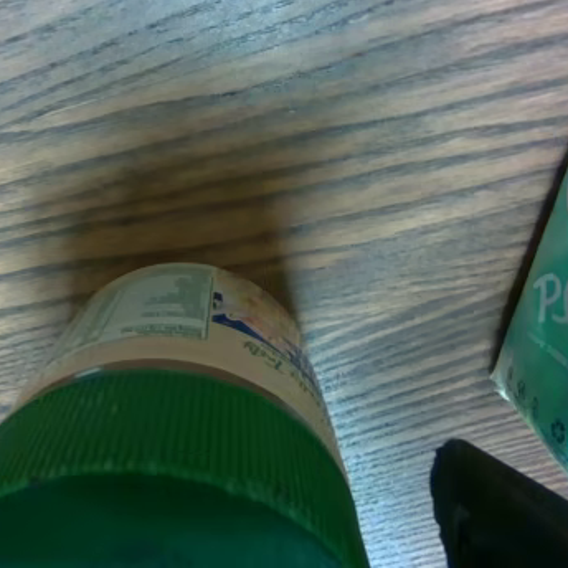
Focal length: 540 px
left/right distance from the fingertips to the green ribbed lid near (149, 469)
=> left 0.6 cm
